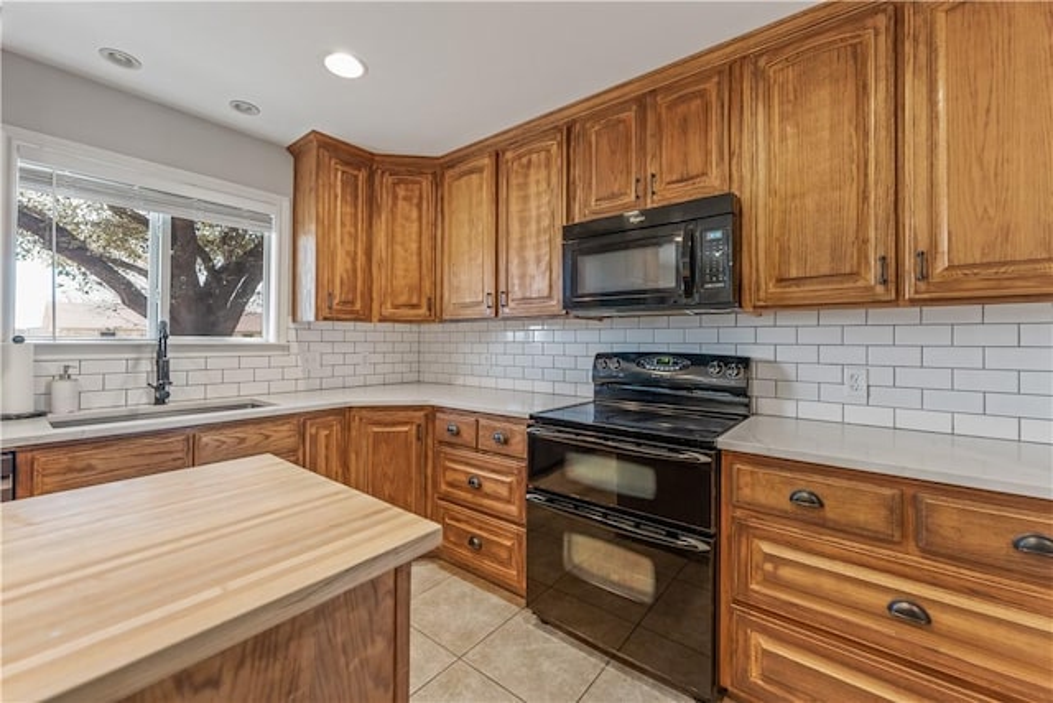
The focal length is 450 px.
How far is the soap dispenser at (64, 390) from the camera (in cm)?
194.8
